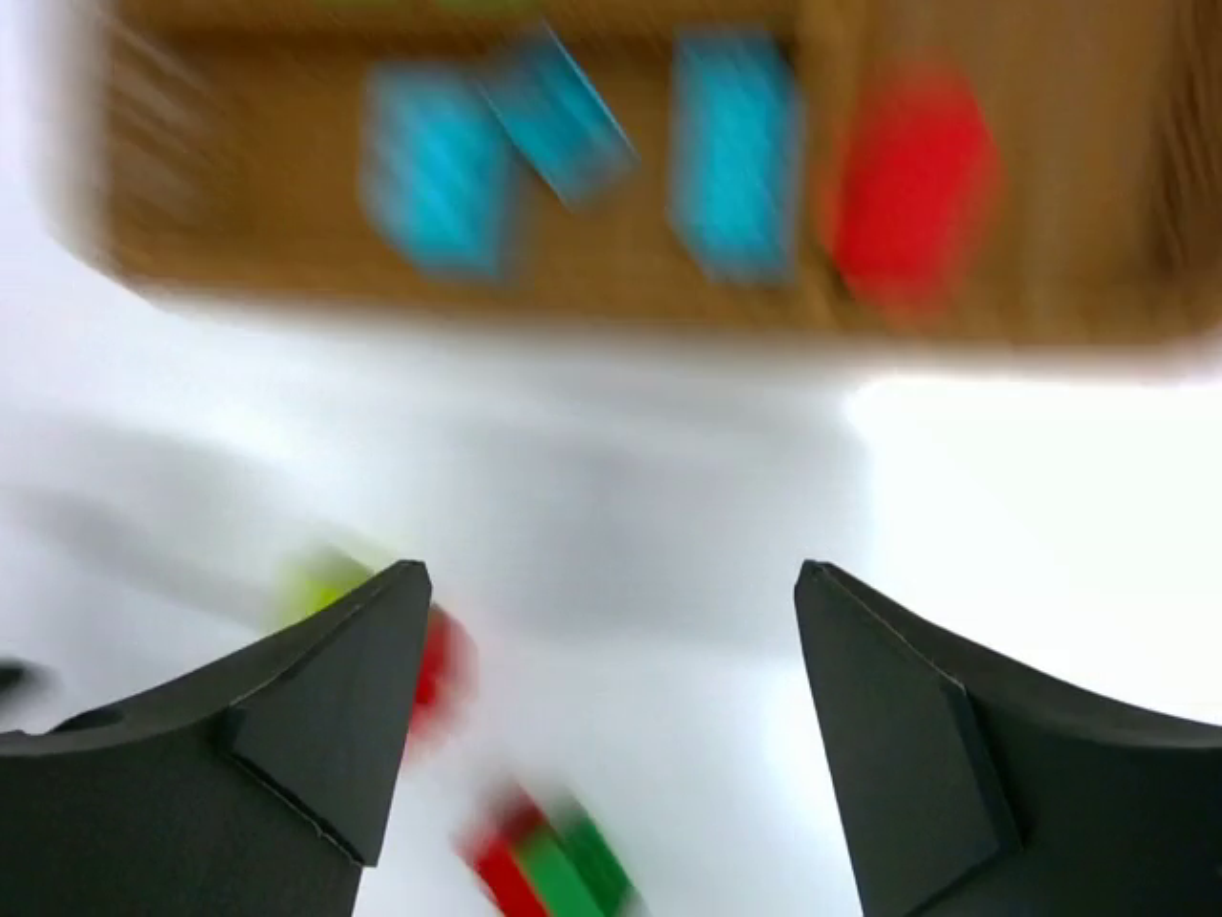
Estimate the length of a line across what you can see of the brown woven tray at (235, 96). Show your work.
Real span ≈ 36.7 cm
Edge pixels: (109, 172), (1182, 172)
Span in the image = 1182 − 109 = 1073 px
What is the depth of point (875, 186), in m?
0.22
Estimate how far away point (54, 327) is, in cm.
35.4
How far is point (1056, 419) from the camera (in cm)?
25.5
